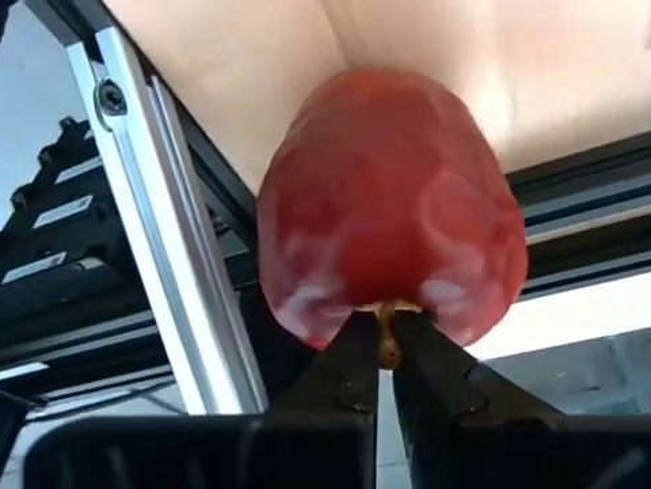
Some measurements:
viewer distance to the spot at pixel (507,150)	6.8 inches
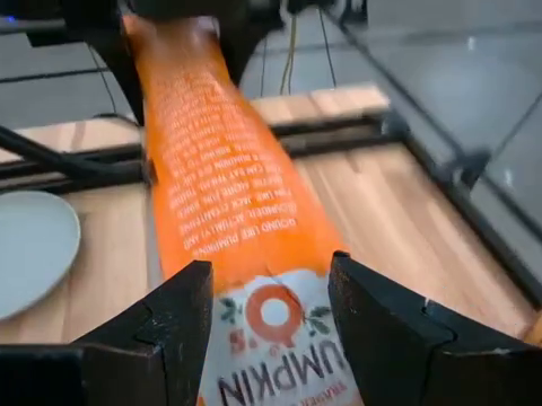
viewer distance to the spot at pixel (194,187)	5.2 inches
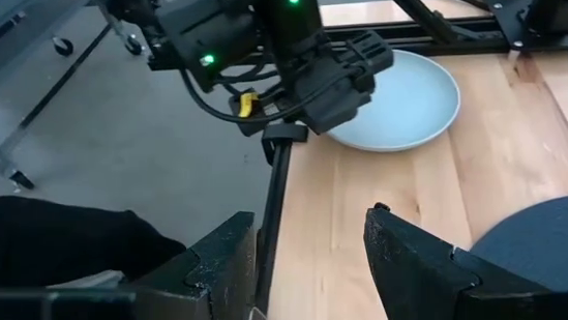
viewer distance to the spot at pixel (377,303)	12.1 inches
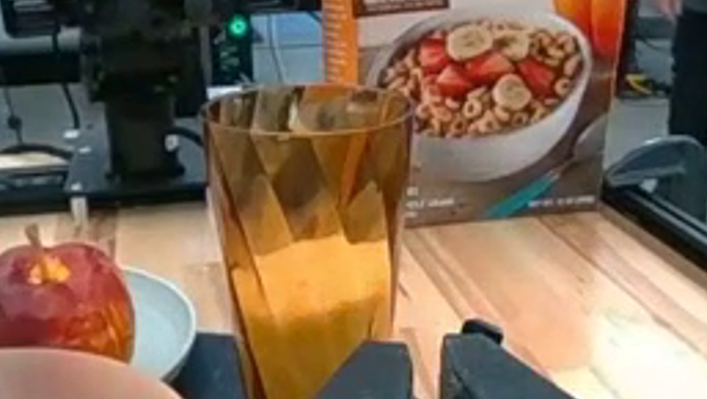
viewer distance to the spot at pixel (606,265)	23.8 inches
